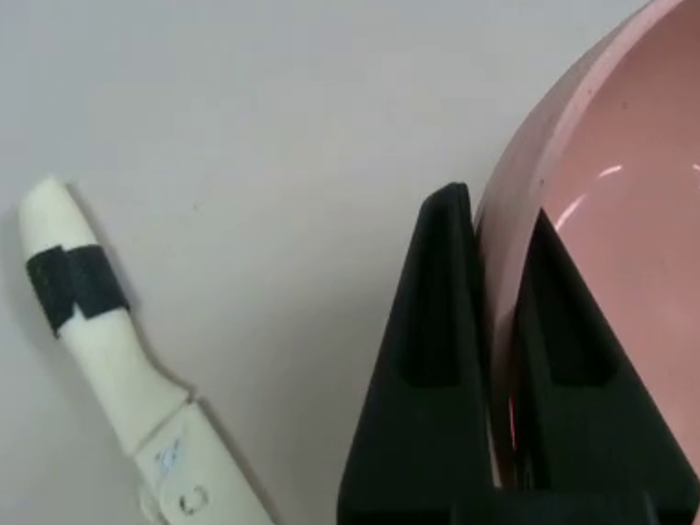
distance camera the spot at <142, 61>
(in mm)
281

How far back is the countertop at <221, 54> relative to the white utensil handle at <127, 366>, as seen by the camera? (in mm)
88

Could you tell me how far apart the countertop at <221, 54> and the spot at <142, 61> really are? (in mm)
34

